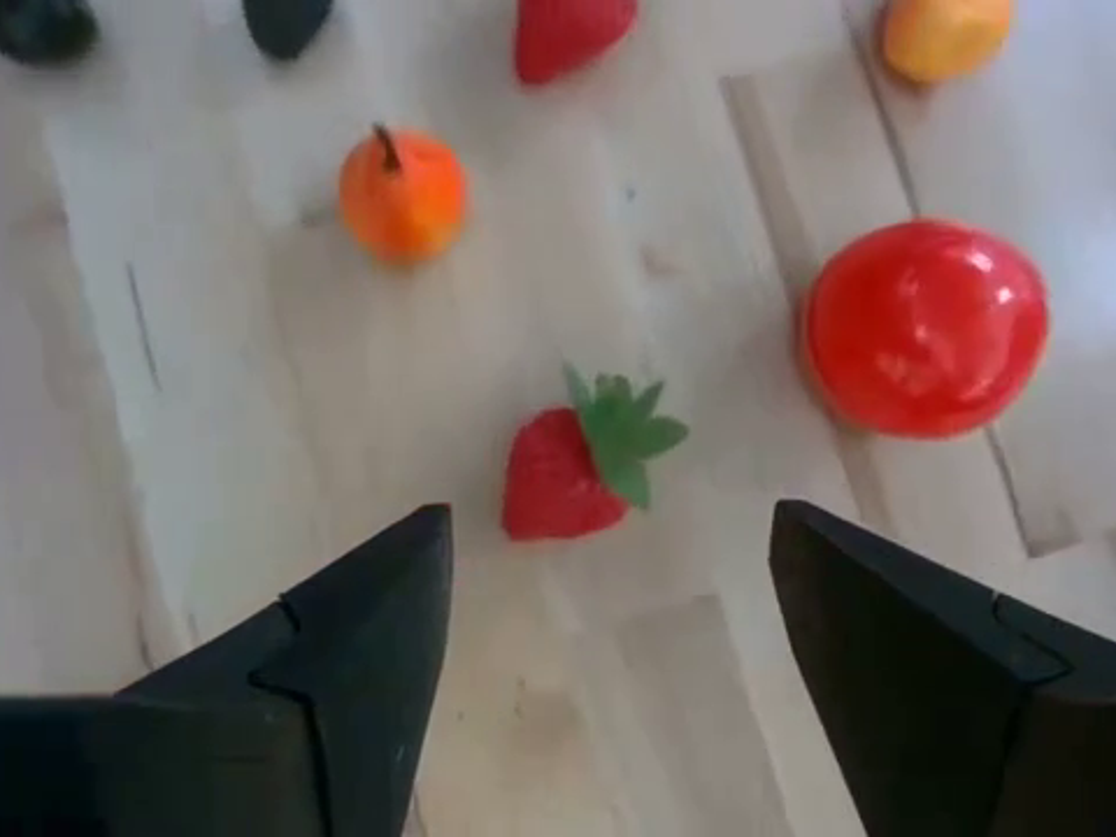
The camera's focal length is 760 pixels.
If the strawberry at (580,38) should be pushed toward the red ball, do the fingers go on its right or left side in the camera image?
Left
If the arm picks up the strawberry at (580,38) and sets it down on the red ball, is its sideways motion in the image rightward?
Yes
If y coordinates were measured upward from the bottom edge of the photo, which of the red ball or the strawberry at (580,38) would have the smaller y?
The red ball
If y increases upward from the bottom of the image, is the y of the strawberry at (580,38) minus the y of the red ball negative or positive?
Positive
